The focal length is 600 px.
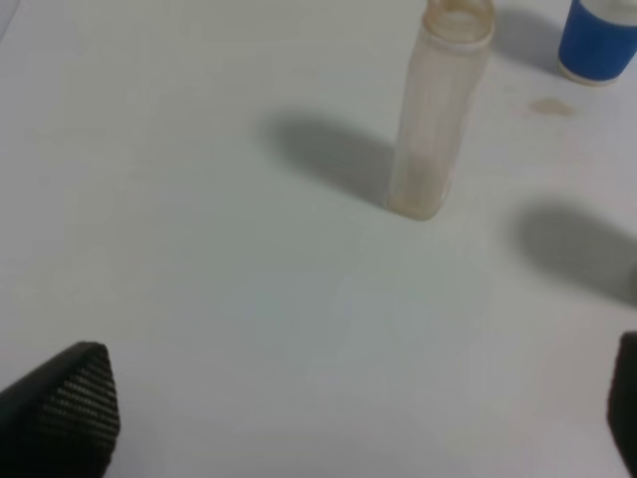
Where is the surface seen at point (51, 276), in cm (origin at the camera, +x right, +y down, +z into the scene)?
(-17.6, 2.2, 39.3)

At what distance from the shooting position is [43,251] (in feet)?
1.331

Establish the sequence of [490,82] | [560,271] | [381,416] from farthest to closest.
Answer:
1. [490,82]
2. [560,271]
3. [381,416]

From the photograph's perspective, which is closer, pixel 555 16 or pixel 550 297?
pixel 550 297

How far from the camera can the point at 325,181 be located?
1.523 feet

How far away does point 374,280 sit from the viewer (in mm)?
409

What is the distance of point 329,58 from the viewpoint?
1.852 feet

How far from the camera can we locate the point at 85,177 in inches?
17.74

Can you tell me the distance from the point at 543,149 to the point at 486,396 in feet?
0.775

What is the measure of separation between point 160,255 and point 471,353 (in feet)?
0.701

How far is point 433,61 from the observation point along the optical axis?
0.350 metres

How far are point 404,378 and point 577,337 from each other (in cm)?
11.9

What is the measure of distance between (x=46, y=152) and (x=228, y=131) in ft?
0.454

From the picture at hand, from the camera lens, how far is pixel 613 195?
0.474 metres

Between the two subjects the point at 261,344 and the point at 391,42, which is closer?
the point at 261,344

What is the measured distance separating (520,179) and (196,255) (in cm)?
25.7

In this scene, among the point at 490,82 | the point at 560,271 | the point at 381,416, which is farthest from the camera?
the point at 490,82

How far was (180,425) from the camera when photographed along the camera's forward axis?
13.27 inches

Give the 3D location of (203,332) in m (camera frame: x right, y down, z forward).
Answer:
(-0.075, 0.055, 0.375)

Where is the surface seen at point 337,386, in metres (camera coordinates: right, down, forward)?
(0.008, 0.085, 0.358)

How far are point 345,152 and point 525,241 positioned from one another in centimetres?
15.4

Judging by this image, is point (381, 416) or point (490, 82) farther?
point (490, 82)

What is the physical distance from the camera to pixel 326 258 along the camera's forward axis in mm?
418
